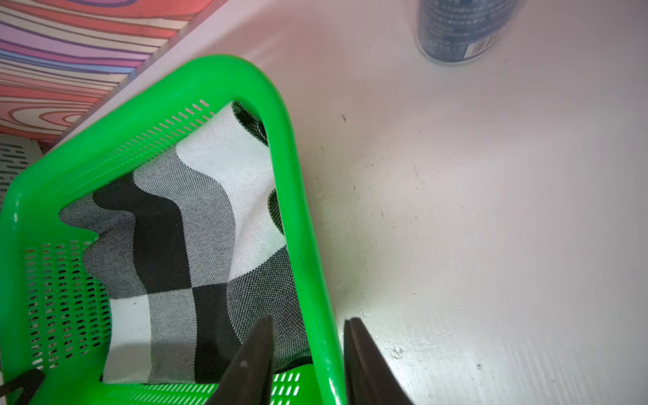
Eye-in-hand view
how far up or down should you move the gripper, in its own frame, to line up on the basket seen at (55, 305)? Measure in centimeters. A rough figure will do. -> You'd move 14 cm down.
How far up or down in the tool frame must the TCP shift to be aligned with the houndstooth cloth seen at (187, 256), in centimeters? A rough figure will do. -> You'd move 7 cm down.
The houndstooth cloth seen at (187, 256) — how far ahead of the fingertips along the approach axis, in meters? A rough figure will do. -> 0.13 m in the pointing direction.
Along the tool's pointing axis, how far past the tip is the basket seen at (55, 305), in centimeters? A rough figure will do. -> 13 cm more.
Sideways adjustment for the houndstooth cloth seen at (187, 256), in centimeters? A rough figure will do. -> It comes to 14 cm left.
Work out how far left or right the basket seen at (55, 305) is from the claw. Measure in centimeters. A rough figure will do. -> For the basket seen at (55, 305): 32 cm left.
